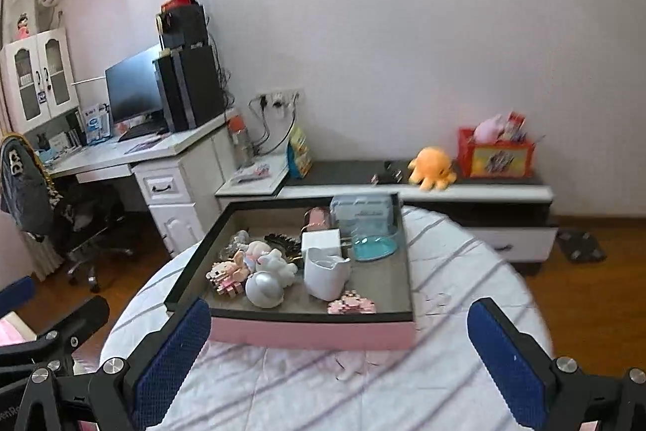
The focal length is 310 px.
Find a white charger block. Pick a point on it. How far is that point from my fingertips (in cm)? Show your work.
Where the fingertips would meet: pixel (339, 298), depth ≈ 12.9 cm
White charger block: pixel (324, 239), depth ≈ 40.0 cm
Ahead = object depth - fingertip depth = 40.0 - 12.9 = 27.1 cm
Right of the fingertips ≈ -1.7 cm
Down from the fingertips ≈ -0.2 cm
Total distance = sqrt(ahead^2 + right^2 + down^2) = sqrt(27.1^2 + (-1.7)^2 + (-0.2)^2) = 27.2 cm
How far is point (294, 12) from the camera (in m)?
1.196
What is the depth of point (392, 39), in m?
1.199
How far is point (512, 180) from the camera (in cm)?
119.0
